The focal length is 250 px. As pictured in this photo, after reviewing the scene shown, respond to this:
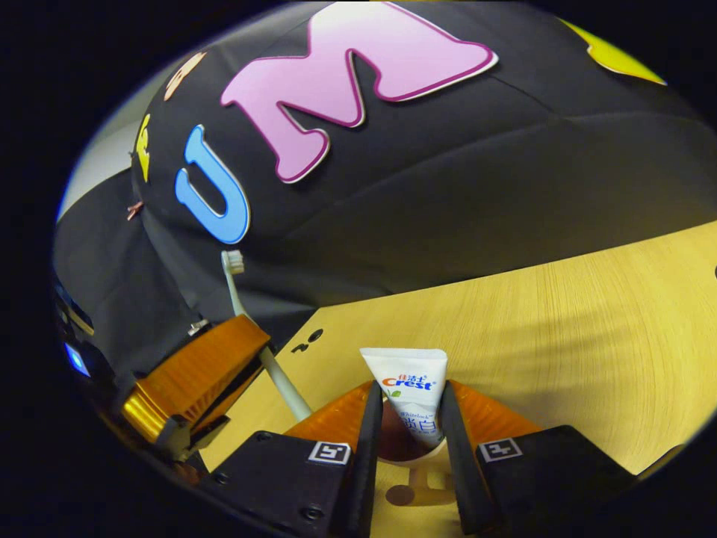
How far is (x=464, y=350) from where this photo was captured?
10.19 inches

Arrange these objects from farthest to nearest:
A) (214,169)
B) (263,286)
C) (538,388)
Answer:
1. (263,286)
2. (214,169)
3. (538,388)

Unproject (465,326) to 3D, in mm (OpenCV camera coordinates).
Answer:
(142, 88, 295)

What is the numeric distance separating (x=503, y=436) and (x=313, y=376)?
44.1cm

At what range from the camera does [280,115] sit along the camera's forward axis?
10.74 inches

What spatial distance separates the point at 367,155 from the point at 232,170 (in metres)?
0.29

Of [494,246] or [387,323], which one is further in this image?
[387,323]

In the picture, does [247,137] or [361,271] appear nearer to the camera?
[247,137]

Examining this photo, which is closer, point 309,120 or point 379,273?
point 309,120

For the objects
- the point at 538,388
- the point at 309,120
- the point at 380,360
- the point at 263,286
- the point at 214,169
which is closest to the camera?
the point at 380,360

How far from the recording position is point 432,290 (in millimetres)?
434

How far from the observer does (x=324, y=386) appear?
384 mm

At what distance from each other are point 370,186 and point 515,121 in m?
0.21

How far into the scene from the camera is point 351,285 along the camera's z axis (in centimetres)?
54.0

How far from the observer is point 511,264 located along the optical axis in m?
0.31

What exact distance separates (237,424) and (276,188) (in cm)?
60.9

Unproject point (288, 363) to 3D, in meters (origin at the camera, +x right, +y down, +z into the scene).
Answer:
(-0.190, 0.270, 0.566)

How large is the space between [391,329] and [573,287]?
11.92 inches

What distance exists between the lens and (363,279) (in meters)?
0.50

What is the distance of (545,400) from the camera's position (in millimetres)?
131

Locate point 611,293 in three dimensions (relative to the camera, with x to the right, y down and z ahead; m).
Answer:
(0.273, 0.028, 0.154)

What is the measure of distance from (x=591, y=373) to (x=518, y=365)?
8.2 cm

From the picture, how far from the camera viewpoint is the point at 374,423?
0.294 ft
